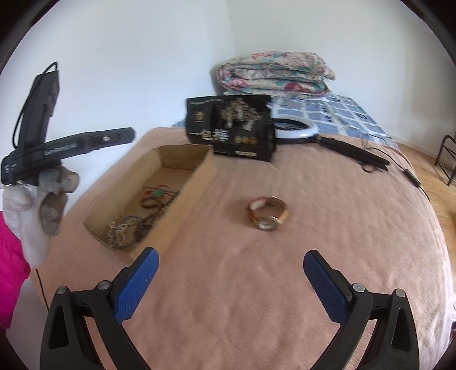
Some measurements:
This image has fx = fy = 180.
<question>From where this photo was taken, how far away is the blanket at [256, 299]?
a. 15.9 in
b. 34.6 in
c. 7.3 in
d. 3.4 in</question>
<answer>c</answer>
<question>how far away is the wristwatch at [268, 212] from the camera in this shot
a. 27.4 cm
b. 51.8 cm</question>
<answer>a</answer>
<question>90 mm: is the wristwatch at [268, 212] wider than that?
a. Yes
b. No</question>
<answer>b</answer>
